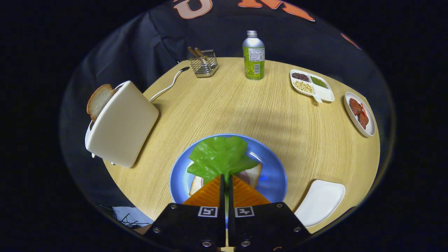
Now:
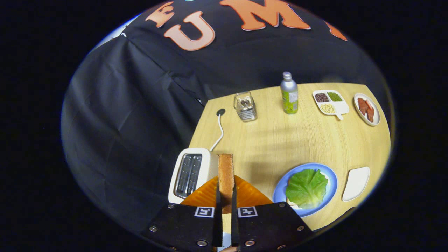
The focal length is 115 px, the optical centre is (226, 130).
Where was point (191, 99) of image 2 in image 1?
[171, 59]
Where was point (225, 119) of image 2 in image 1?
[183, 74]
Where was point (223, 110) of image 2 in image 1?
[188, 67]
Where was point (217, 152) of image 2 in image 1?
[156, 101]
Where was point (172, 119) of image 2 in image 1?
[145, 74]
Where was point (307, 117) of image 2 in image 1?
[271, 86]
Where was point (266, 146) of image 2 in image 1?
[202, 103]
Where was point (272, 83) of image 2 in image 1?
hidden
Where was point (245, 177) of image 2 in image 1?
[164, 132]
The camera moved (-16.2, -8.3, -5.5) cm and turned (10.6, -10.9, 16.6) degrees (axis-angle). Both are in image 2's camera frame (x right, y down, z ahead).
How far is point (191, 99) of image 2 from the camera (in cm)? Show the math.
In image 1: (171, 59)
Lens distortion: too large to triangulate
Estimated depth ~ 94.2 cm
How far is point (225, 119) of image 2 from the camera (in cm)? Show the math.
In image 1: (183, 74)
Lens distortion: too large to triangulate
Estimated depth ~ 57.6 cm
